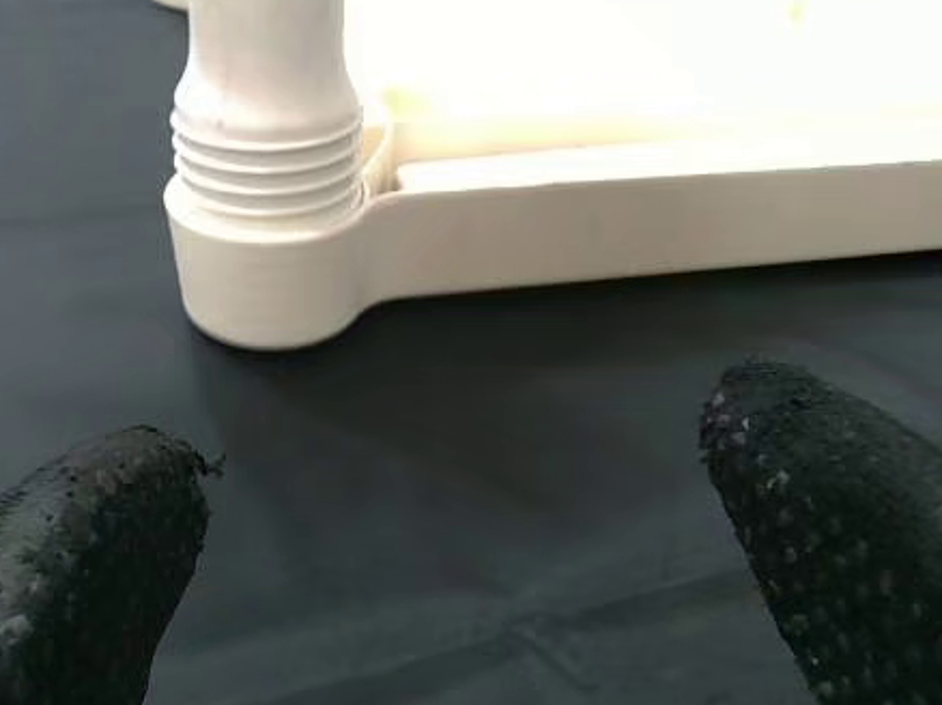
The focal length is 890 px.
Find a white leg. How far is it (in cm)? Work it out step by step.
Pixel: (265, 185)
Endpoints: (177, 105), (358, 105)
Size in pixels = 358 - 177 = 181 px
Real size ≈ 4.4 cm
Depth = focal length · real size / size in pixels = 890 · 4.4 / 181 = 21.6 cm
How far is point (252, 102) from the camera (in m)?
0.207
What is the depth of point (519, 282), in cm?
26.7
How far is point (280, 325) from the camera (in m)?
0.236
